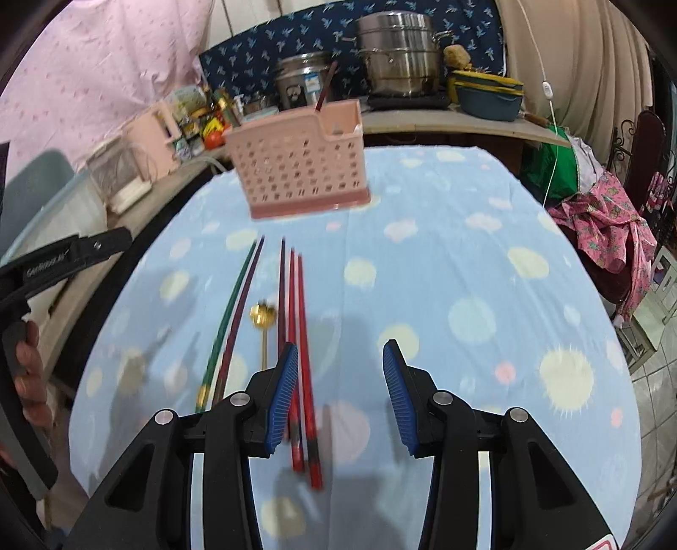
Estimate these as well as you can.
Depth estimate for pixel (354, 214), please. 343 mm
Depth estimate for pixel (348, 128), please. 336 mm
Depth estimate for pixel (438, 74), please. 626 mm
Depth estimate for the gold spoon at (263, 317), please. 242 mm
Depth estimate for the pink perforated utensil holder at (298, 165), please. 322 mm
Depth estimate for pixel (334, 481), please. 144 mm
